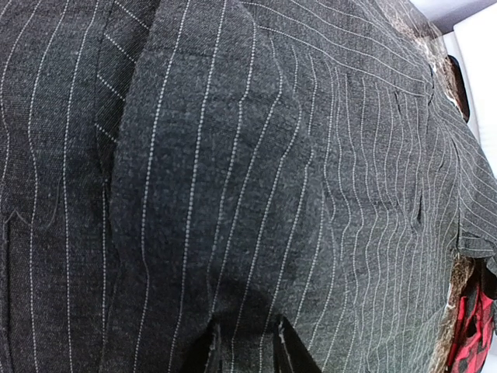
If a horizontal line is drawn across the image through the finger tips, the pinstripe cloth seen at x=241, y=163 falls above it.
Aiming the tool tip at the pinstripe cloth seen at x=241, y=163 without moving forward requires 0.1 inches to the left and 2.4 inches up.
